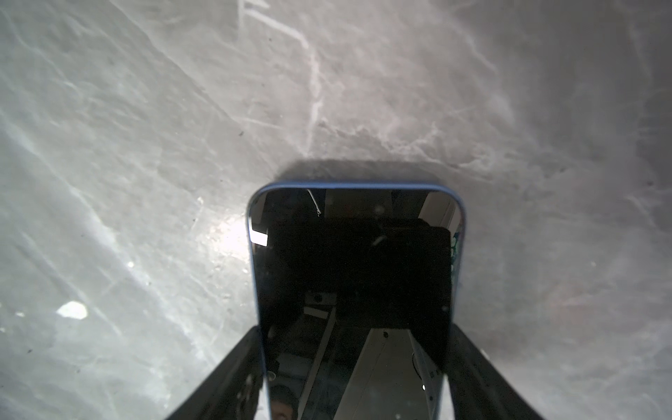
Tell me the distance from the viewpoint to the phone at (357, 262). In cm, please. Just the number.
8.3
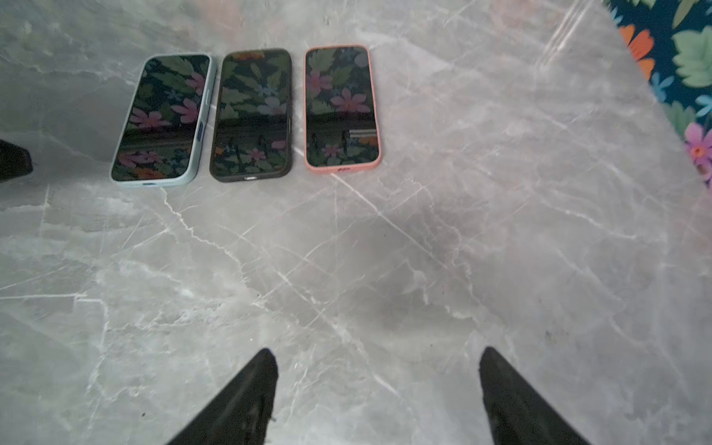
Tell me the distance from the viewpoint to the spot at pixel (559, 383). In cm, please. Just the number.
18.6
